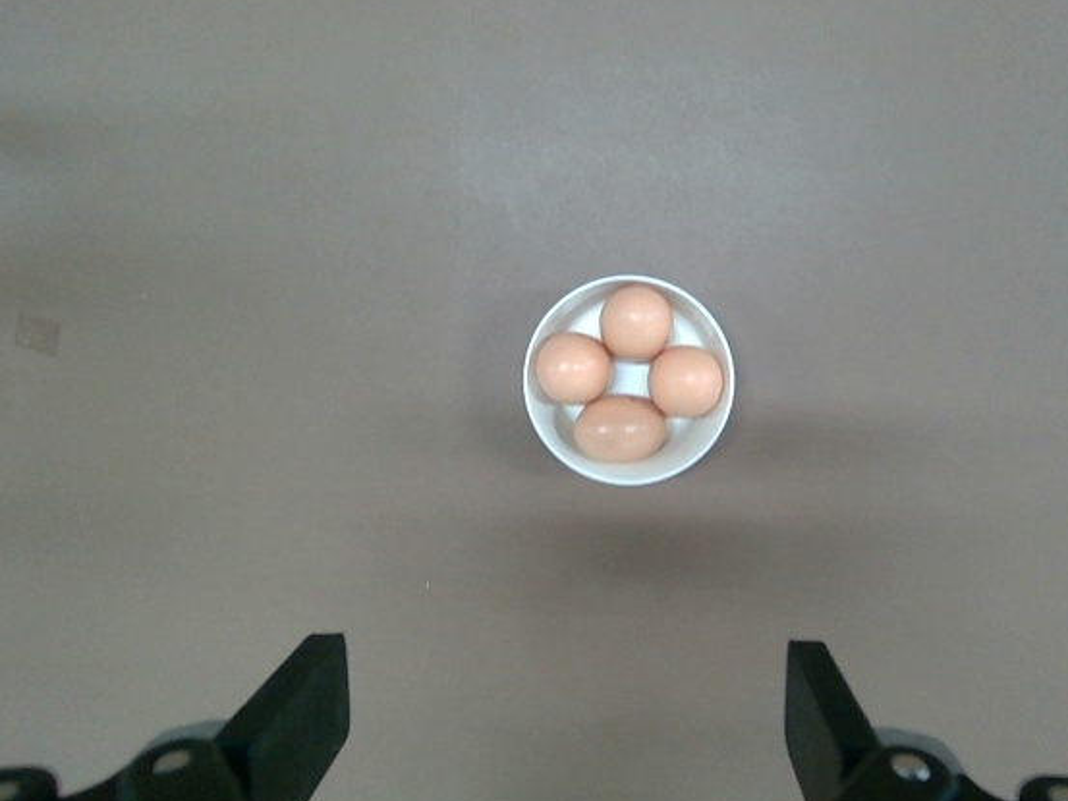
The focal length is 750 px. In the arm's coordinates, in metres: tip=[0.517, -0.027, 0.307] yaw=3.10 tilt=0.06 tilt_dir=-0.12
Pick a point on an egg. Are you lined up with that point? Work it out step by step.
Egg: at (620, 429)
Spot straight below the gripper: (627, 434)
Offset right in the image ≈ -0.003 m
Offset up in the image ≈ 0.004 m
Image right, in the arm's axes = (cos(yaw), sin(yaw)) = (cos(3.10), sin(3.10)) = (-0.999, 0.042)
Image up, in the arm's axes = (-sin(yaw), cos(yaw)) = (-0.042, -0.999)
Move = offset right * image right + offset up * image up = -0.003 * (-0.999, 0.042) + 0.004 * (-0.042, -0.999) = (0.003, -0.004) m
Target = tip + move = (0.517, -0.027) + (0.003, -0.004) = (0.520, -0.031) m
Length of the move = sqrt(0.003^2 + (-0.004)^2) = 0.005 m
Lined up (within 0.02 m)? 0.005 < 0.02, so yes
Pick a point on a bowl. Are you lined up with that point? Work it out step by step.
Bowl: at (576, 313)
Spot straight below the gripper: (627, 434)
Offset right in the image ≈ -0.030 m
Offset up in the image ≈ 0.070 m
Image right, in the arm's axes = (cos(yaw), sin(yaw)) = (cos(3.10), sin(3.10)) = (-0.999, 0.042)
Image up, in the arm's axes = (-sin(yaw), cos(yaw)) = (-0.042, -0.999)
Move = offset right * image right + offset up * image up = -0.030 * (-0.999, 0.042) + 0.070 * (-0.042, -0.999) = (0.027, -0.071) m
Target = tip + move = (0.517, -0.027) + (0.027, -0.071) = (0.544, -0.098) m
Length of the move = sqrt(0.027^2 + (-0.071)^2) = 0.076 m
Lined up (within 0.02 m)? 0.076 >= 0.02, so no
